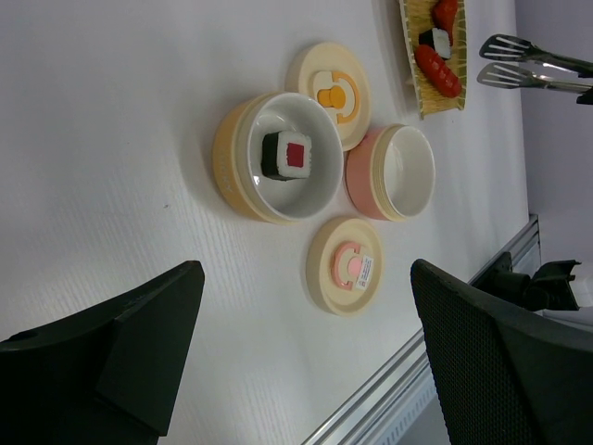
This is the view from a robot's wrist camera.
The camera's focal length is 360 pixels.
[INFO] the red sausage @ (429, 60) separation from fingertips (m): 0.44
